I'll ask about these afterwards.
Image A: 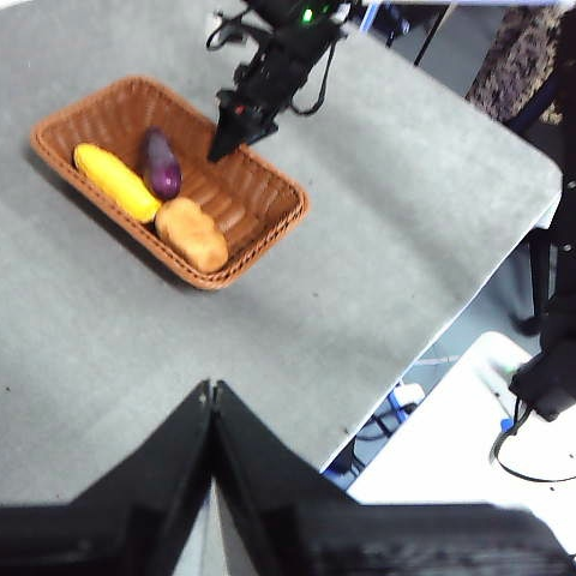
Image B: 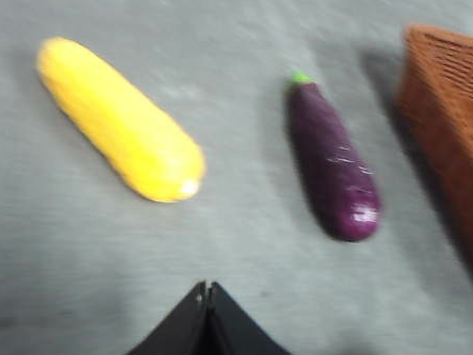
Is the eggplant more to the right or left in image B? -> Right.
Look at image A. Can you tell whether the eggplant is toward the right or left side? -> Left.
